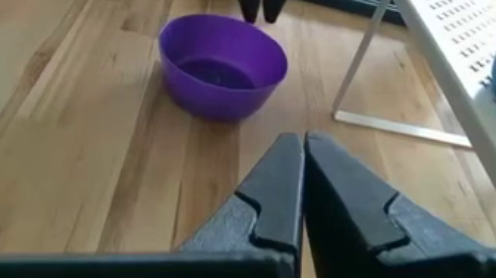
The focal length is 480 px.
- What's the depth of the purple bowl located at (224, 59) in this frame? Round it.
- 48 cm
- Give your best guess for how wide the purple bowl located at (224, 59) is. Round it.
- 11 cm
